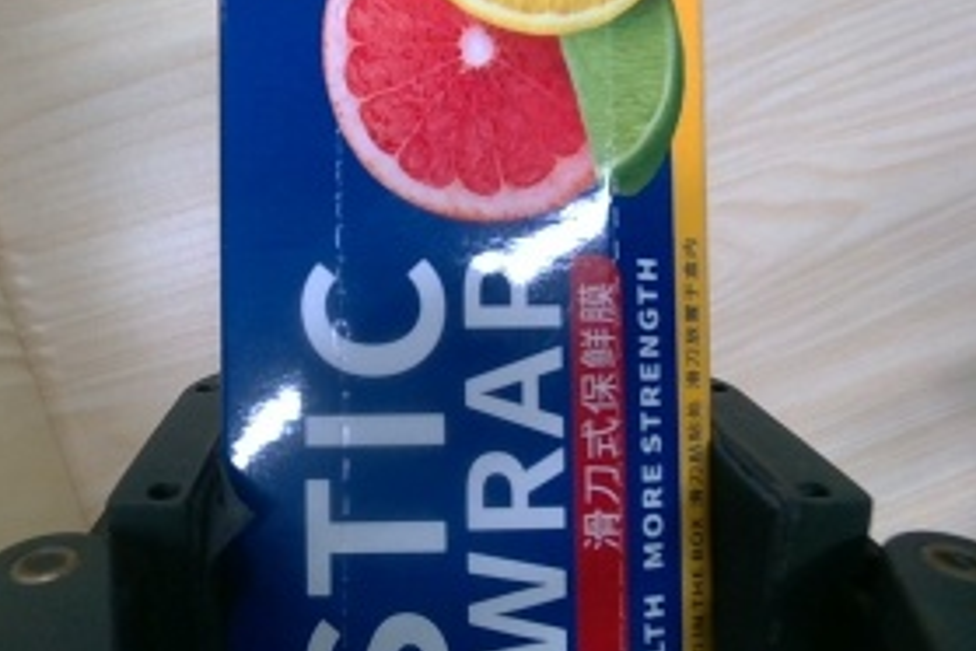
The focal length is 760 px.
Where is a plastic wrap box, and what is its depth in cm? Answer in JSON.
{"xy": [463, 411], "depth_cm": 8.1}
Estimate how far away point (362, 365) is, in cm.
8.2
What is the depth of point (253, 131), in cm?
8.2
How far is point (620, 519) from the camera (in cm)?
8.2
